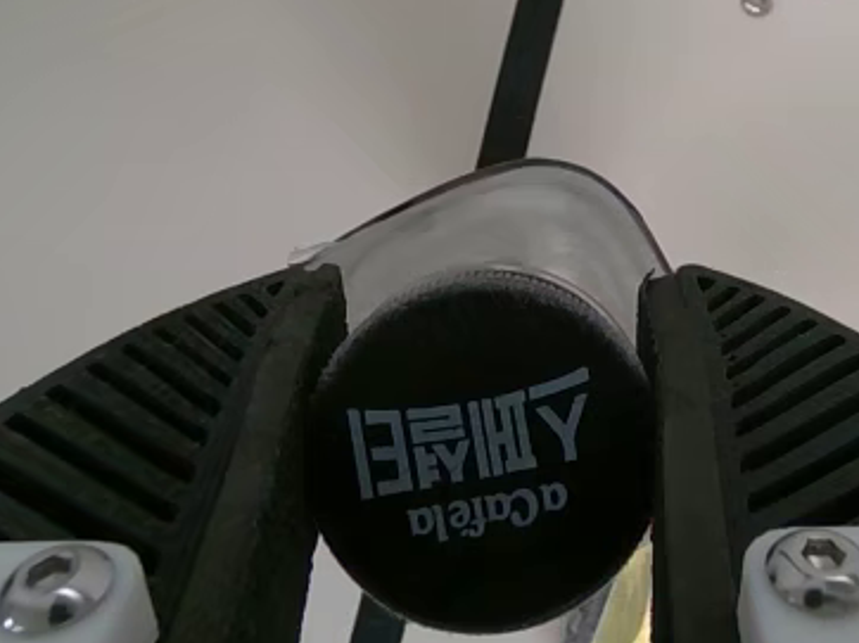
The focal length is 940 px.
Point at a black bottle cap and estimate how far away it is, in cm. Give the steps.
Pixel: (478, 421)
Edge pixels: (479, 271), (479, 632)
Size in pixels = 632 - 271 = 361 px
Real size ≈ 3.8 cm
Depth = focal length * real size / size in pixels = 940 * 3.8 / 361 = 9.9 cm
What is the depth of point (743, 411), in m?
0.09
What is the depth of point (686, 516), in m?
0.07
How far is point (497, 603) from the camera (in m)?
0.10
